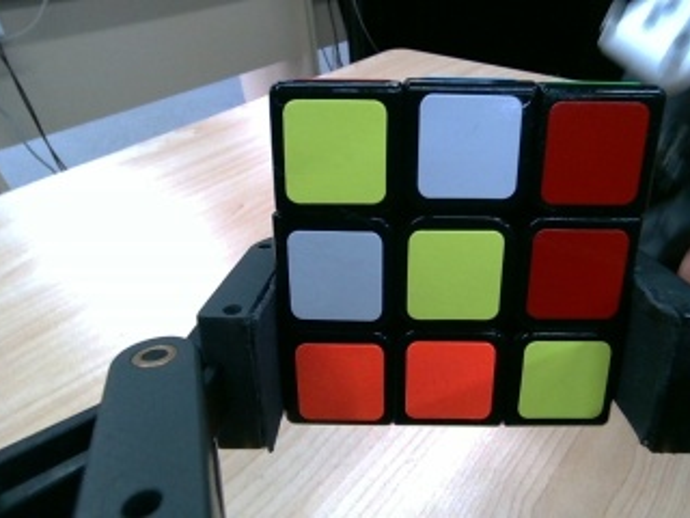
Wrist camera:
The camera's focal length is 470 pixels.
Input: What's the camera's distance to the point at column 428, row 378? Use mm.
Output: about 84 millimetres
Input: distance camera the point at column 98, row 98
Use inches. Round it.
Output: about 57 inches
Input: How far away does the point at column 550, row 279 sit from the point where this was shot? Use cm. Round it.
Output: about 8 centimetres
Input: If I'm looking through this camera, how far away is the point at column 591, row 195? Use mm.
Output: about 73 millimetres
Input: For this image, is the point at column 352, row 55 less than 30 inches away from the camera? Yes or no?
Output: no
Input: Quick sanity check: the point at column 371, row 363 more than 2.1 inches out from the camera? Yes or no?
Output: yes
